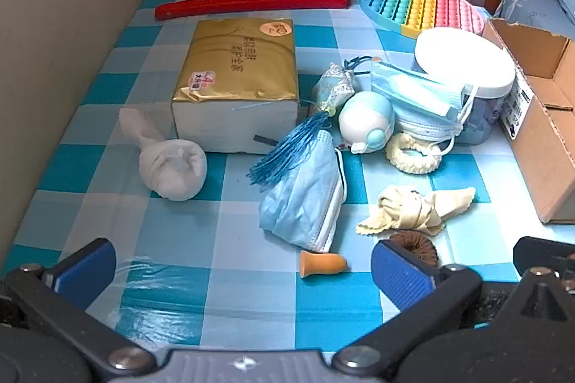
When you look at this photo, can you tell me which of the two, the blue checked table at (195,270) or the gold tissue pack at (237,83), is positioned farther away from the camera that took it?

the gold tissue pack

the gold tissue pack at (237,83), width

9.4 centimetres

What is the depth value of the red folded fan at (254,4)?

51.5 centimetres

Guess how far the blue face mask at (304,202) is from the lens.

25.6 centimetres

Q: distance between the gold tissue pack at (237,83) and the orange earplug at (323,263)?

14.6 centimetres

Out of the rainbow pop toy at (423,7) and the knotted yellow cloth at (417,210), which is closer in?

the knotted yellow cloth

